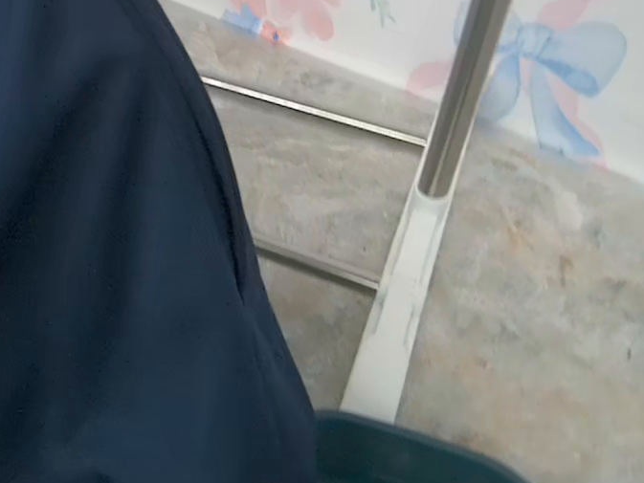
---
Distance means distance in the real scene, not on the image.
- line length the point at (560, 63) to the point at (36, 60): 21.8 inches
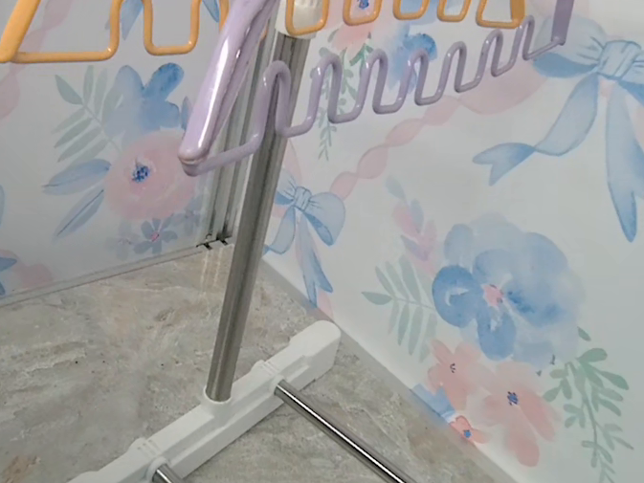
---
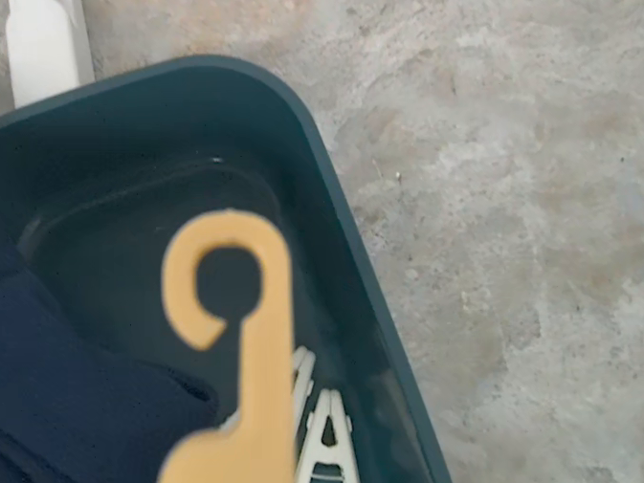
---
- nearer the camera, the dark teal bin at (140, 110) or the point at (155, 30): the dark teal bin at (140, 110)
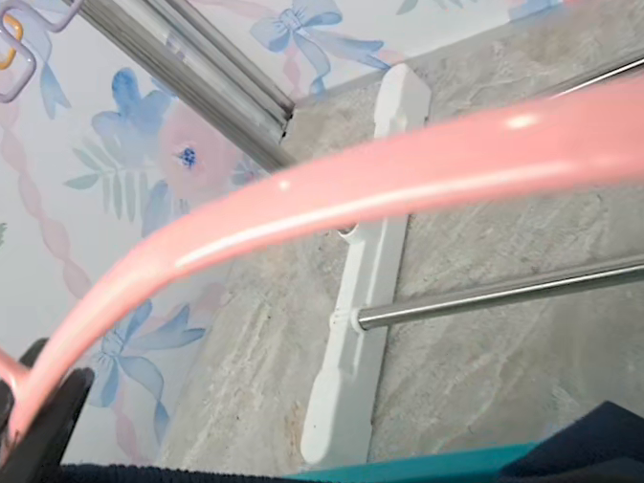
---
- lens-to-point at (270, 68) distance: 34.7 inches
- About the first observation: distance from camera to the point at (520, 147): 24.8 inches
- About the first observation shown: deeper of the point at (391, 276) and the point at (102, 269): the point at (391, 276)
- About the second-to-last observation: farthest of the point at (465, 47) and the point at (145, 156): the point at (465, 47)
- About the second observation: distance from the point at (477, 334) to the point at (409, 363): 3.9 inches
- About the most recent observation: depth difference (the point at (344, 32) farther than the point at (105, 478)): 23.0 inches
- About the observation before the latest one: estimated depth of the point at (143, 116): 11.5 inches
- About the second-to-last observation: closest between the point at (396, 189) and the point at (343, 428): the point at (343, 428)
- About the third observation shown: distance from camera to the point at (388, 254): 12.7 inches
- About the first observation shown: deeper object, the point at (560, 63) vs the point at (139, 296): the point at (560, 63)
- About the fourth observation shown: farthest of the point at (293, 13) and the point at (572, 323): the point at (293, 13)
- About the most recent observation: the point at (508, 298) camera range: 18.9 inches
